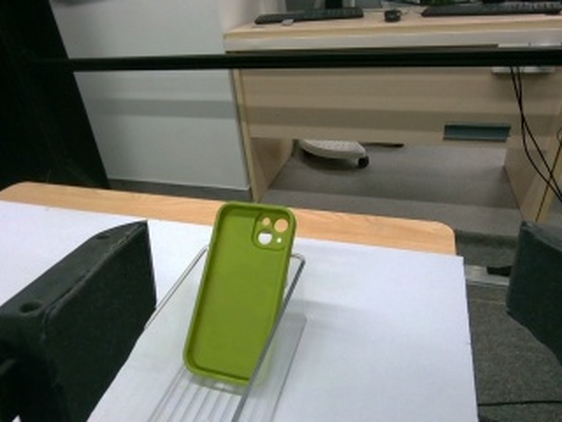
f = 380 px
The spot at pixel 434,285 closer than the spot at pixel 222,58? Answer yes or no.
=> yes
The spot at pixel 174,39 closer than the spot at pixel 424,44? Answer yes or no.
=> no
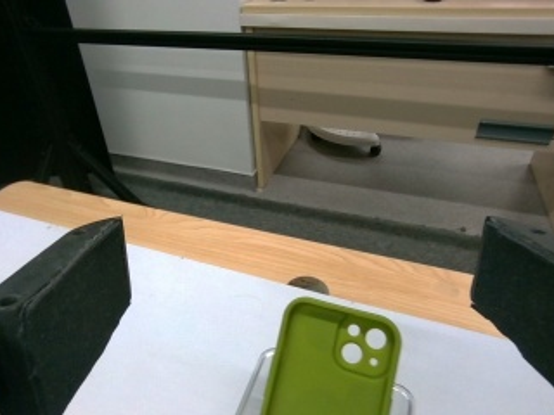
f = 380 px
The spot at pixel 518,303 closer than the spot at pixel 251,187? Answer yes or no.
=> yes
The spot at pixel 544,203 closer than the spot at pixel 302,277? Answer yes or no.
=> no
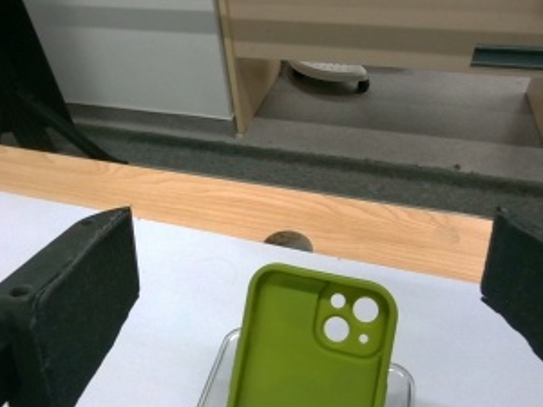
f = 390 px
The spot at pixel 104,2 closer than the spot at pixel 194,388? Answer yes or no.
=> no
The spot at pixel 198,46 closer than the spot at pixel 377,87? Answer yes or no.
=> yes
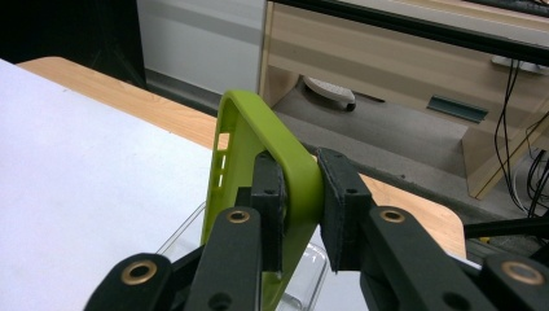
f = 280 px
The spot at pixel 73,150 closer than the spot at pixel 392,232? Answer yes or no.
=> no
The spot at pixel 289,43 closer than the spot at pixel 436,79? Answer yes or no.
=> no
